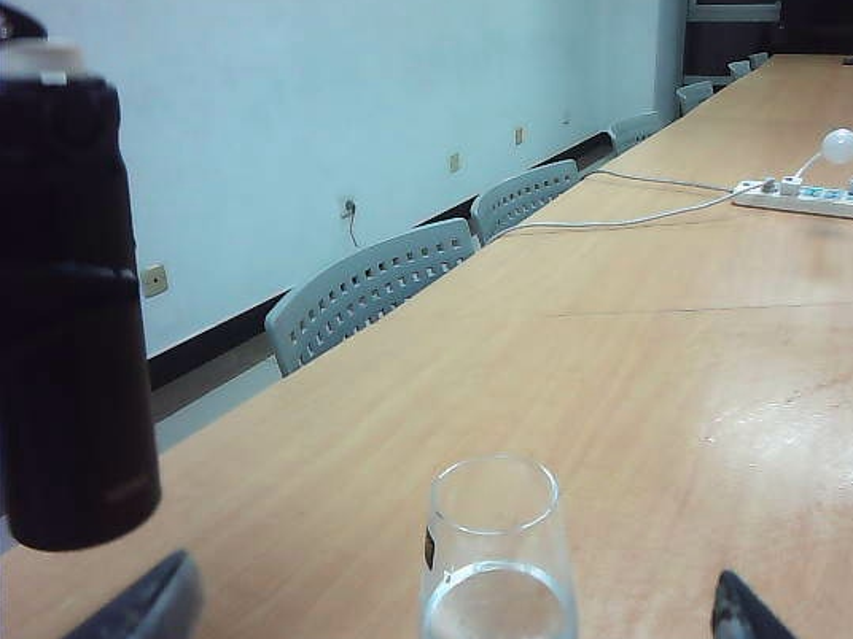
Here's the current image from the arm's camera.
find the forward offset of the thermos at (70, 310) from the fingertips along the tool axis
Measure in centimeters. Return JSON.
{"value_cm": 17.8}
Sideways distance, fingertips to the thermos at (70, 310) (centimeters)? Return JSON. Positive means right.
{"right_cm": -17.3}
